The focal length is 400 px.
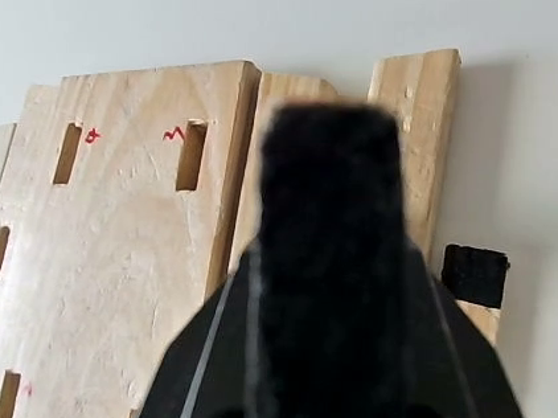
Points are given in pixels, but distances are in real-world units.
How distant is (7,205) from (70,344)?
11.3cm

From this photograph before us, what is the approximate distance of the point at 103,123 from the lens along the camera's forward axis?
24.8cm

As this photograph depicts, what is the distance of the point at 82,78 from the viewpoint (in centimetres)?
26.7

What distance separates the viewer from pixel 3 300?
0.827ft

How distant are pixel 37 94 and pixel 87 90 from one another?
0.05 meters

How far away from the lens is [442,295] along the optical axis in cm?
7.2

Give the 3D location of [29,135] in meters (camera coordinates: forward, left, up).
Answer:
(0.282, 0.159, 0.048)

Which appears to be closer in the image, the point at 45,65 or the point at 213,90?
the point at 213,90

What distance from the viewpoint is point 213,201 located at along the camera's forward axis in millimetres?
197

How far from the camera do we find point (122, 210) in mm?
224

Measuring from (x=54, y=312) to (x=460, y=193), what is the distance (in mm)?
214

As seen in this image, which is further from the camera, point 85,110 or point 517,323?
point 85,110

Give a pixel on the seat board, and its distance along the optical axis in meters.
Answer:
[106,261], 0.220 meters

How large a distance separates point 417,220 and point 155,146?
0.14 meters

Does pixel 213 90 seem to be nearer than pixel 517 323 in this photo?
No

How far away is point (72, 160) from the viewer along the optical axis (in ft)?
0.84

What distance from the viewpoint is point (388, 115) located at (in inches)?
2.70

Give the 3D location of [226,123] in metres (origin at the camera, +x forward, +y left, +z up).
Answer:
(0.206, 0.026, 0.043)
